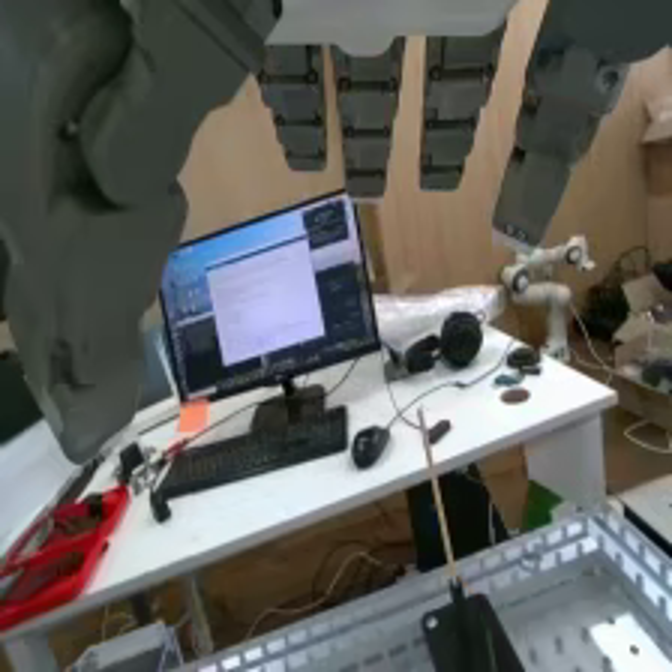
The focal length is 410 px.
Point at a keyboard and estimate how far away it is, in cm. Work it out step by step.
Position in the image: (229, 460)
Edge pixels: (165, 478), (347, 427)
Size in pixels = √((347 − 165)² + (478 − 427)²) = 189 px
Physical size ≈ 43.5 cm
Distance = focal length × physical size ÷ size in pixels = 410 × 43.5 ÷ 189 = 94.4 cm
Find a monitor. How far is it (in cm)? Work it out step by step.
Position in the image: (277, 298)
Edge pixels: (165, 324), (366, 274)
Size in pixels = √((366 − 165)² + (324 − 274)²) = 207 px
Physical size ≈ 53.8 cm
Distance = focal length × physical size ÷ size in pixels = 410 × 53.8 ÷ 207 = 106.6 cm
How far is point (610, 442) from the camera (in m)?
2.025
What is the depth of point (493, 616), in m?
0.392
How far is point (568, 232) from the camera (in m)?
2.912
